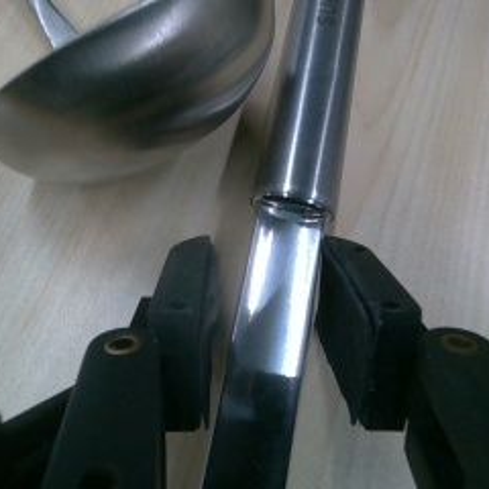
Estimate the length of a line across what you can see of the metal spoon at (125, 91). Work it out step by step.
Real size ≈ 4.5 cm
Endpoints: (1, 91), (247, 91)
Size in pixels = 247 - 1 = 246 px
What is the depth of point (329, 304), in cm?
8.8
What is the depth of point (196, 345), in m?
0.071
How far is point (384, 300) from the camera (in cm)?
7.4
